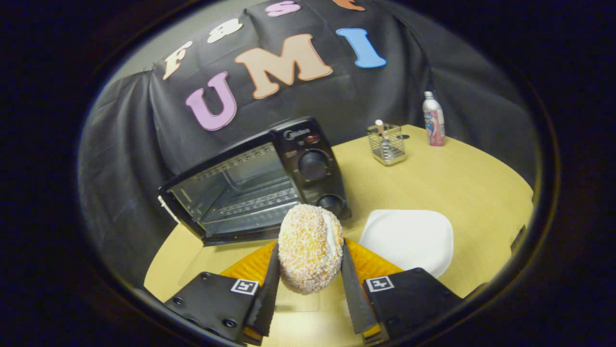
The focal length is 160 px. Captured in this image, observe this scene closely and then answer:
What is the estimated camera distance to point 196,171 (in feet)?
0.59

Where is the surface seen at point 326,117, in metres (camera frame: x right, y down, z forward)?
(0.059, -0.296, 0.605)

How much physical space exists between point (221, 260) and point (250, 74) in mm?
751

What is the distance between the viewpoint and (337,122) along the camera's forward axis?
615mm

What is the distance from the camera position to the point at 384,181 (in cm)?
31.9

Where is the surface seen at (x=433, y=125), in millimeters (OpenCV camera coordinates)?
(336, -172, 314)

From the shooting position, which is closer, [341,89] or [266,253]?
[266,253]

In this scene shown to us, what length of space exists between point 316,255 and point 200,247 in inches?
15.25

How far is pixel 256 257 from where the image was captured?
102 mm

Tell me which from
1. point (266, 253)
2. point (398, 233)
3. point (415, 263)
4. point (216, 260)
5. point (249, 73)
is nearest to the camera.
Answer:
point (266, 253)

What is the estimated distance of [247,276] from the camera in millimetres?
73

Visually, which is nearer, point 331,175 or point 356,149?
point 331,175

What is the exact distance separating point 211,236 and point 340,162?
428 millimetres

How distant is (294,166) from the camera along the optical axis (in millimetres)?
181

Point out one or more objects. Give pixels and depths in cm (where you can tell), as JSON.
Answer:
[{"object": "sugar-crusted cream doughnut", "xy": [310, 248], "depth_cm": 10.2}, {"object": "wooden table", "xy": [448, 183]}]

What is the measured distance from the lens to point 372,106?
0.57m

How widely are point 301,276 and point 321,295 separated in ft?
0.35

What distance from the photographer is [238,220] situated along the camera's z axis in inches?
11.40
